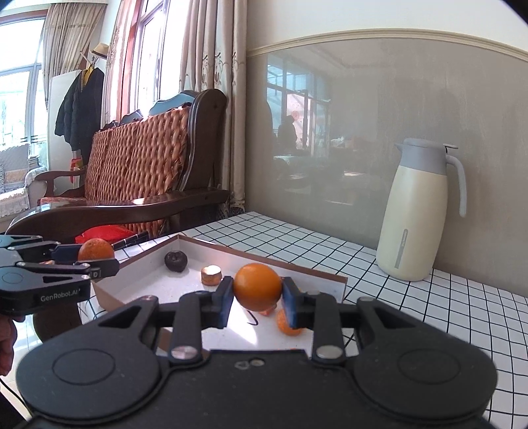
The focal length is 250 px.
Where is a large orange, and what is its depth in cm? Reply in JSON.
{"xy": [257, 286], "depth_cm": 12.7}
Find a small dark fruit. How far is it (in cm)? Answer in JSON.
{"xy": [175, 259], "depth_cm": 41.8}
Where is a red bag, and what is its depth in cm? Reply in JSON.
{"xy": [111, 233], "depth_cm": 79.1}
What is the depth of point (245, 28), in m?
0.632
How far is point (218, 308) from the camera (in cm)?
9.6
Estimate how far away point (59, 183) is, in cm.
190.1
